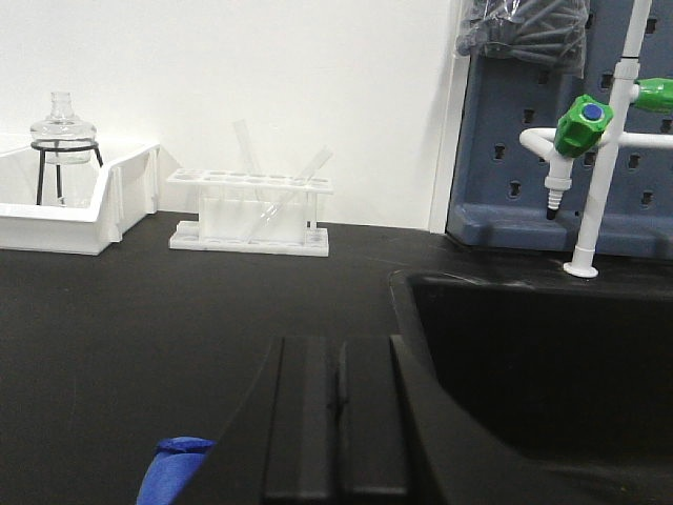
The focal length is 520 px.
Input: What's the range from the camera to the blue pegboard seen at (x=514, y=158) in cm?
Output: I'd say 81.0 centimeters.
